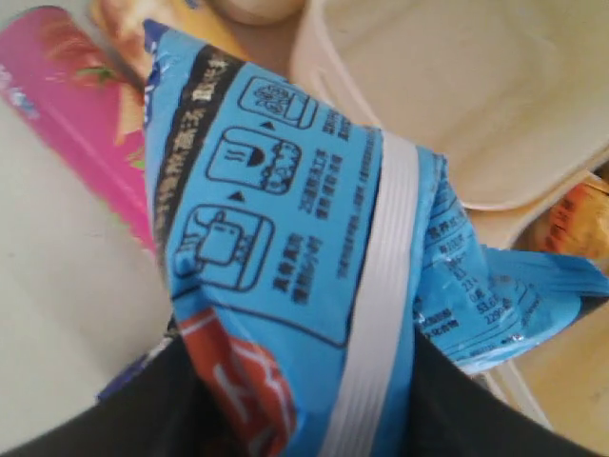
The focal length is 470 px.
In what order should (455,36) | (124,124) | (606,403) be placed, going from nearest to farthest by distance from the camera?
(124,124) → (606,403) → (455,36)

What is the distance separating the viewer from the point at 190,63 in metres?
0.096

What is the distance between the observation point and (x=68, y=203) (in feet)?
1.116

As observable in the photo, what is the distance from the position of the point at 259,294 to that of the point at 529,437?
0.042 m

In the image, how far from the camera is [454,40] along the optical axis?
39.2 cm

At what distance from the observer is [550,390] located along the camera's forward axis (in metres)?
0.359

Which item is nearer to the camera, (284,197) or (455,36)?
(284,197)

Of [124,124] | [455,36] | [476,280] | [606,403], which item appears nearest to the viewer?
[476,280]

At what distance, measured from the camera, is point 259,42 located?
0.366 metres

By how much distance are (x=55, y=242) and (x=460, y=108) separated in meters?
0.328

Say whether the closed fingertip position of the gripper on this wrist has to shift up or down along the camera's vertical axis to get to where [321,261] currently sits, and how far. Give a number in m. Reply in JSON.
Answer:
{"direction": "up", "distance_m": 0.023}

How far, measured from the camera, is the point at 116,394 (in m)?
0.076

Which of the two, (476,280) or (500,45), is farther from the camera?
(500,45)

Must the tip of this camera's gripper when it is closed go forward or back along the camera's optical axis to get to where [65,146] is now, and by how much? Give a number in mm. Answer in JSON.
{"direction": "forward", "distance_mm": 163}

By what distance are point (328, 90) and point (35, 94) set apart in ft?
0.552

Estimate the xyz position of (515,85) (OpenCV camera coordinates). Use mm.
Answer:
(177, -103, 396)

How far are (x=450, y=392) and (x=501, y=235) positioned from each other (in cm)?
18.3

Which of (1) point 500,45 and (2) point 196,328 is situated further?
(1) point 500,45

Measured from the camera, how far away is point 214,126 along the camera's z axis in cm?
8.8

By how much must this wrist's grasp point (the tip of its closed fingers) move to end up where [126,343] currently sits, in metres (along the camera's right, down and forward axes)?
(-0.127, 0.066, 0.221)

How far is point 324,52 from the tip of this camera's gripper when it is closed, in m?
0.159

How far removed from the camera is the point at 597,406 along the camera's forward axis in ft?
1.066

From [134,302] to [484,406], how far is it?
0.313m

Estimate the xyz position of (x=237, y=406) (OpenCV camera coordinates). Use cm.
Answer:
(-1.1, 3.2, 7.5)

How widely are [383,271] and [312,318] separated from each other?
1.5 cm

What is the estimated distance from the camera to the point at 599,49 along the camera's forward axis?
36.5 cm

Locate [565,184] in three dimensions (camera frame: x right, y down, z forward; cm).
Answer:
(13.6, -1.2, 24.6)
